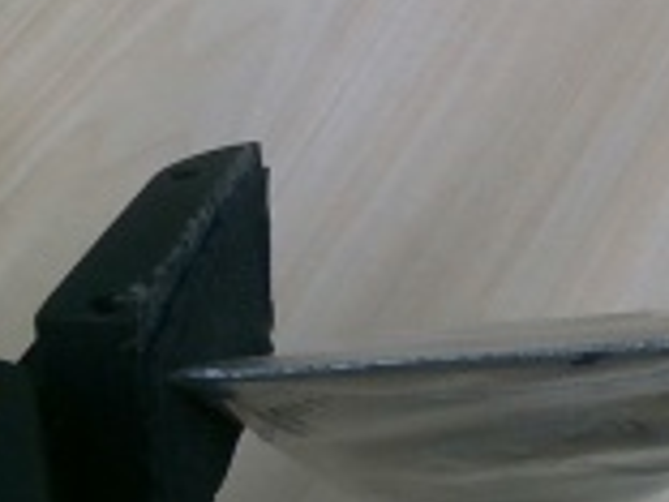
Please report the distance between the lens and the spot at pixel (529, 199). In cm, please. Format: JSON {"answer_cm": 23.2}
Let me know the depth of the spot at pixel (400, 332). In cm, please. Format: JSON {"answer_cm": 22.6}
how far away is the spot at pixel (623, 208) from the camera in this shot
In cm, please. Format: JSON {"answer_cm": 23.1}
Please report the distance between the lens and the spot at pixel (272, 23). In cm, please. Format: JSON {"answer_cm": 25.0}
How far into the scene is the spot at pixel (405, 263), counting from the camera in cm? Format: JSON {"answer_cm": 23.0}
What's the camera's distance to the spot at pixel (298, 302) in cm? Format: JSON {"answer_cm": 23.0}
How far away does the spot at pixel (6, 178) sit from the point where this was shot in cm? Format: JSON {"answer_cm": 24.3}
